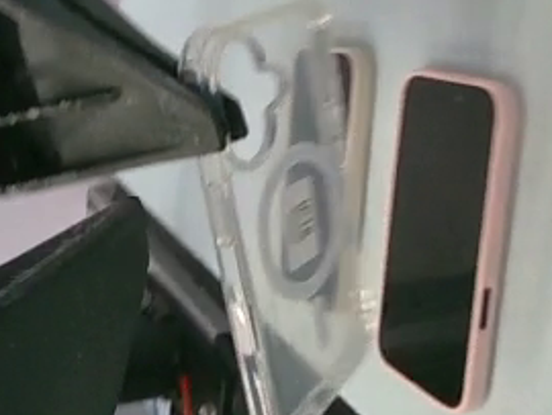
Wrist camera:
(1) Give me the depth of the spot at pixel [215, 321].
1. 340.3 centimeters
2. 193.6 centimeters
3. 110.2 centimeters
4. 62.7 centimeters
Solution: 4
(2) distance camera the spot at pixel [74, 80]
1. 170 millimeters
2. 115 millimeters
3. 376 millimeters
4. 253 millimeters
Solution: 4
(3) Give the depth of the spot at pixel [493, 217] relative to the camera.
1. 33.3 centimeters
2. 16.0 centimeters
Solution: 1
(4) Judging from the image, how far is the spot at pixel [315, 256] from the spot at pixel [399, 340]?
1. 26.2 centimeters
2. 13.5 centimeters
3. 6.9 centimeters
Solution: 2
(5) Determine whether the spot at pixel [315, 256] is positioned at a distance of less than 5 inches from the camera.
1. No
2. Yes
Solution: 1
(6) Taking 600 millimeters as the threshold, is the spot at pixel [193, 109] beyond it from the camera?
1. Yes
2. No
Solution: 2
